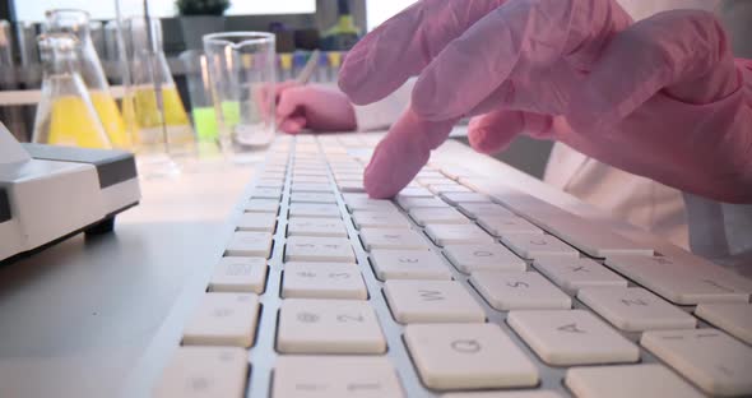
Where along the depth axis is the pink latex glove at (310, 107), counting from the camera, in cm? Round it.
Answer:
72 cm from the camera.
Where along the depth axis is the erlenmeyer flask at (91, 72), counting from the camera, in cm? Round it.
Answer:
56 cm from the camera.
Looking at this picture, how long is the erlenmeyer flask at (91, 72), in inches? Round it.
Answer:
It's 5 in long.
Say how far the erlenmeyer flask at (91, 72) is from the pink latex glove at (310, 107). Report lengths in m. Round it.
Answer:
I get 0.24 m.
